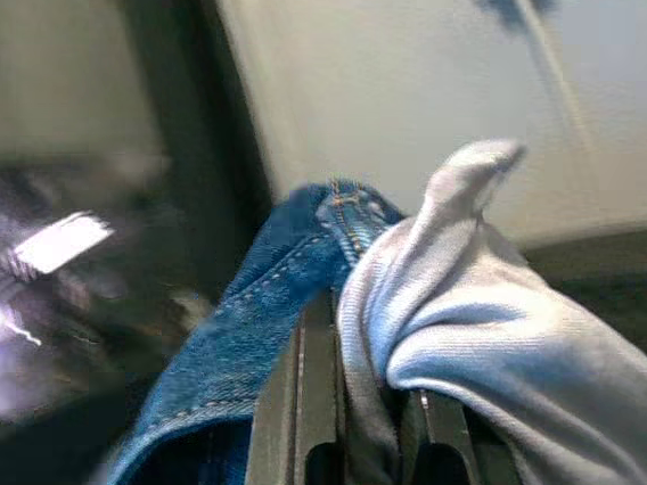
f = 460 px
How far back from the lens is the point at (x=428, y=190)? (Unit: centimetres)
9.3 cm from the camera.
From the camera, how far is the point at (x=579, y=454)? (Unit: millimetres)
It's 71 mm away.
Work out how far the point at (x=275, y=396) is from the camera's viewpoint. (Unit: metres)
Looks like 0.073 m.
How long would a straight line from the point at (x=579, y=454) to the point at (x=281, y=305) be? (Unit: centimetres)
Best guess: 7.1 cm.
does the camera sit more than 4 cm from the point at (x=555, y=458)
Yes
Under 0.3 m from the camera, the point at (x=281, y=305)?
Yes
